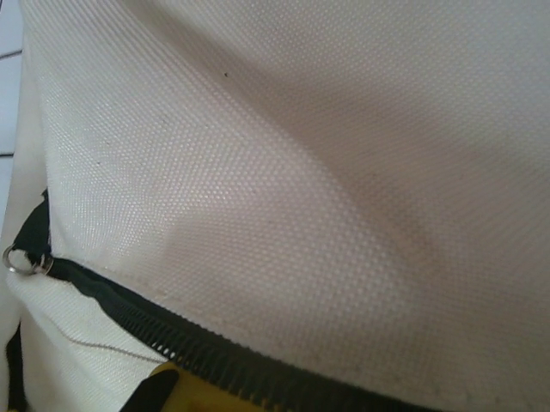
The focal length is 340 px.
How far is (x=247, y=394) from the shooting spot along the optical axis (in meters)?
0.057

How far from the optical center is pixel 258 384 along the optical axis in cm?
5.9

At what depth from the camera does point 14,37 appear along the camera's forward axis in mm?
321

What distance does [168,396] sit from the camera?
5.6 centimetres

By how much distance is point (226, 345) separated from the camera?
73mm

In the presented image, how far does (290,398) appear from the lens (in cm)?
5.5

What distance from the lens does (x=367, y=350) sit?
0.069 metres

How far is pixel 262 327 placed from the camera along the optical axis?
76mm

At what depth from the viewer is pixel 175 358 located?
0.073m
